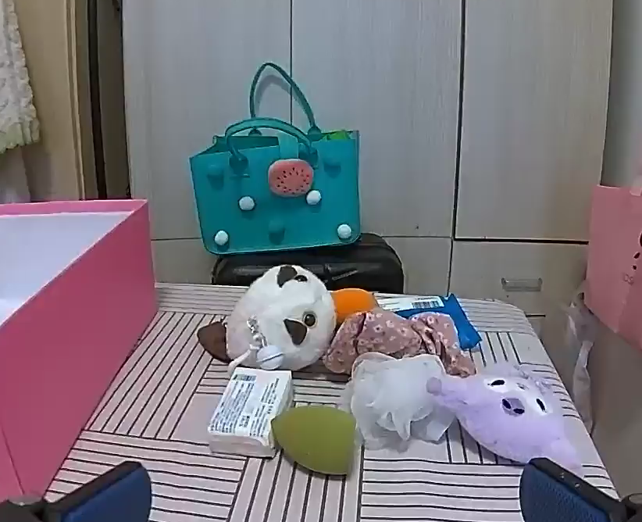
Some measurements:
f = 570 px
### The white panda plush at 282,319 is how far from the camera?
about 41.6 cm

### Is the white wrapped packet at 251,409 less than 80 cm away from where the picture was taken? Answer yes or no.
yes

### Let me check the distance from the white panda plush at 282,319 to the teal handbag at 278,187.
about 64.8 cm

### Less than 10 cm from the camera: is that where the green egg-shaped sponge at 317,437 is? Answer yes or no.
no

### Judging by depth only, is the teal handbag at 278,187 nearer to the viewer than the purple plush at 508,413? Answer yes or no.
no

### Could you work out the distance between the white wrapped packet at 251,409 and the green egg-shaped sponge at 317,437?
about 5.5 cm

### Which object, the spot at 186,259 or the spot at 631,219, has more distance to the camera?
the spot at 186,259

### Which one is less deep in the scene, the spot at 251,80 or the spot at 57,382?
the spot at 57,382

